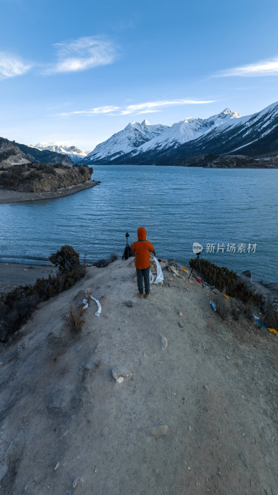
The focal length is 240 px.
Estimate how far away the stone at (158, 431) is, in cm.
440.6
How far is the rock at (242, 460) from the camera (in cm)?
425.4
